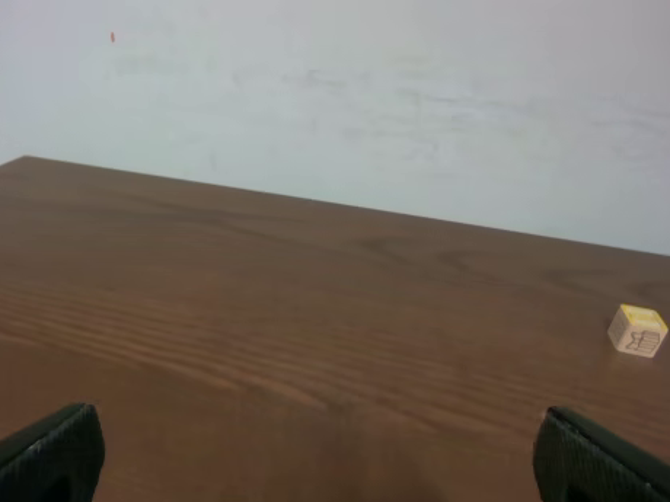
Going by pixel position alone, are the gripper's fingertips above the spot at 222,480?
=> yes
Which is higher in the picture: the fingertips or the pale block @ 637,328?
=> the pale block @ 637,328
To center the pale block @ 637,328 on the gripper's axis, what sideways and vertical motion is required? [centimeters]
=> 26.5 right, 14.5 down
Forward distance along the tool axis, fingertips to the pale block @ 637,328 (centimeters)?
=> 25.3
